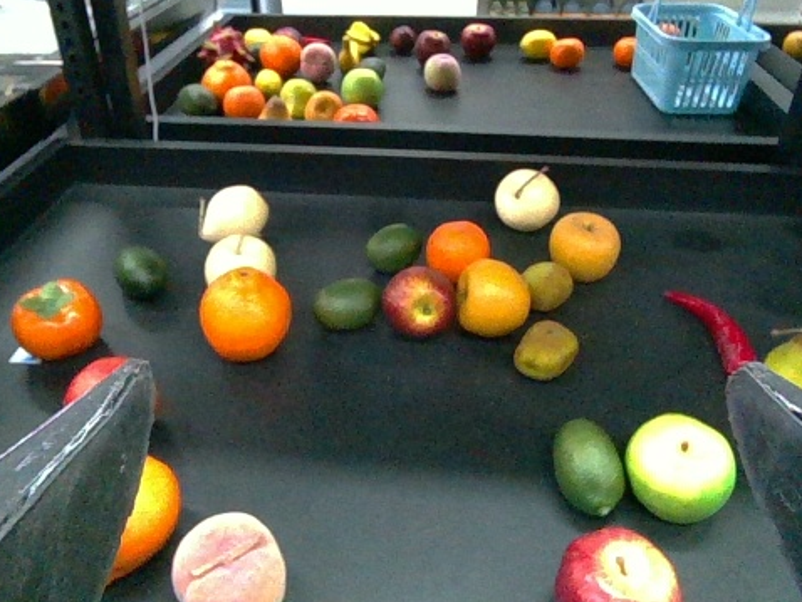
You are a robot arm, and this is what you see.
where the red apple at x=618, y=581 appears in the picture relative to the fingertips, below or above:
below
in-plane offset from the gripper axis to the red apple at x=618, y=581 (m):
right by 0.148 / down by 0.345
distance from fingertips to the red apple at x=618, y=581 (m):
0.420
